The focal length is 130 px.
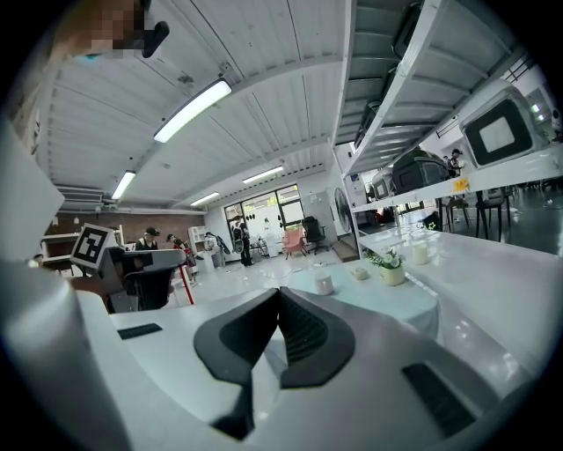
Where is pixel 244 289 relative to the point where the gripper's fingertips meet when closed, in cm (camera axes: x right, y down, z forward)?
(-76.0, 129.2, 239.4)

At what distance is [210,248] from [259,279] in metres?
2.61

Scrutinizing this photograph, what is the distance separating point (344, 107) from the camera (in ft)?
2.84

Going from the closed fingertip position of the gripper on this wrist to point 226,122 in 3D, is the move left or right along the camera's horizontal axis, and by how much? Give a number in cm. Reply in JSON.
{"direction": "left", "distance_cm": 91.4}

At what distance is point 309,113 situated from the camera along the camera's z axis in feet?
6.59

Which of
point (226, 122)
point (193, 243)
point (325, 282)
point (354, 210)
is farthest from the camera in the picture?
point (193, 243)

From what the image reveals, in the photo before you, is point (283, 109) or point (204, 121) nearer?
point (204, 121)

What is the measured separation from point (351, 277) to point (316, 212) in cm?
374.2

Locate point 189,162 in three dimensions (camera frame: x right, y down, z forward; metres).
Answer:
(-2.080, -1.377, 2.498)

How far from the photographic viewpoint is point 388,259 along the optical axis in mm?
444

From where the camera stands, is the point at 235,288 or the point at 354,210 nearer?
the point at 354,210

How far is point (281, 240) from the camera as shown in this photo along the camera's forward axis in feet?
15.55

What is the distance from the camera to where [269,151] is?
3.05 meters

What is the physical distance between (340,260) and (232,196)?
4.15m

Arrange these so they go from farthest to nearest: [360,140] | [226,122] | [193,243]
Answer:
[193,243] > [226,122] > [360,140]

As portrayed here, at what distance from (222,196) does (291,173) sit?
9.018ft

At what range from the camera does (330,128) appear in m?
2.54

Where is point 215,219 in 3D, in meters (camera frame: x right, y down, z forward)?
(-2.502, -0.142, 4.758)

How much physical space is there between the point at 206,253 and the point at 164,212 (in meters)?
2.04

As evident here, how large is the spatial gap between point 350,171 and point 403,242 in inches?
35.25

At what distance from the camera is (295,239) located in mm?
4180

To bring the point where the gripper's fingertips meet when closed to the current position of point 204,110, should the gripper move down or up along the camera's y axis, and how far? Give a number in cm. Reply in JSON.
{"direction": "up", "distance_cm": 138.9}

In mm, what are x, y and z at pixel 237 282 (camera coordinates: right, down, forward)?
(-1042, 1402, 2933)

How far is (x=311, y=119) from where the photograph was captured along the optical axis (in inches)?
86.32

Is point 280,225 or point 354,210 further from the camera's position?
point 280,225

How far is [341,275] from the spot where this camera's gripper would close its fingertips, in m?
0.78

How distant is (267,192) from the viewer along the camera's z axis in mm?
4788
